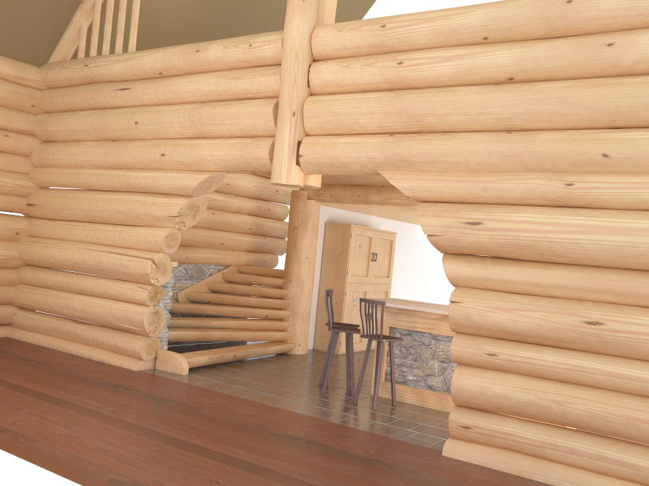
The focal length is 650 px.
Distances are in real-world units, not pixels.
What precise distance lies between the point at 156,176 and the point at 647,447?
6.64 metres

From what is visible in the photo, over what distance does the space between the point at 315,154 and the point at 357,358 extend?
208 inches

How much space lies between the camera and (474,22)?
651 centimetres

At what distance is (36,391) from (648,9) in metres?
7.21

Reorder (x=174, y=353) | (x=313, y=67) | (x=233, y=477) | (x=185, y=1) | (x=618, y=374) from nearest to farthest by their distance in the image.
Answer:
(x=233, y=477) < (x=618, y=374) < (x=313, y=67) < (x=174, y=353) < (x=185, y=1)

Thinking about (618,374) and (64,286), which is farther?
(64,286)

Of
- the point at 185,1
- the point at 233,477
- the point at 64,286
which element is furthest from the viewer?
the point at 185,1

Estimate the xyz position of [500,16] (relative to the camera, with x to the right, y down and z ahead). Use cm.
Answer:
(171, -220, 636)

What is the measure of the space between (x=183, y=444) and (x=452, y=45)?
4748 mm

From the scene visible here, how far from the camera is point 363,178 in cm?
1005

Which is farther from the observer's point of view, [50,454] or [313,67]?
[313,67]

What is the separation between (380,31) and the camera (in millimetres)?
7098

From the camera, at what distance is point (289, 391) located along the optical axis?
8.41 meters

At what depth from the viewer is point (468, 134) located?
651 centimetres

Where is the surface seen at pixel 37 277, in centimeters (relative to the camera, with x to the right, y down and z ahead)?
(-450, 54, 1022)

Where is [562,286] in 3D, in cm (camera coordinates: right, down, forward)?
(216, 39, 592)

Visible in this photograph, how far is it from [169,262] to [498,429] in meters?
5.07

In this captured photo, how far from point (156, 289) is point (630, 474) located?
6.16 m

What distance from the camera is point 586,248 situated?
5710 mm

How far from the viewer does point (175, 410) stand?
6944mm

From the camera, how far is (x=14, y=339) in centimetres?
1034

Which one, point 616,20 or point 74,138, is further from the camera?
point 74,138

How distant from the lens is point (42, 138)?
1057 centimetres
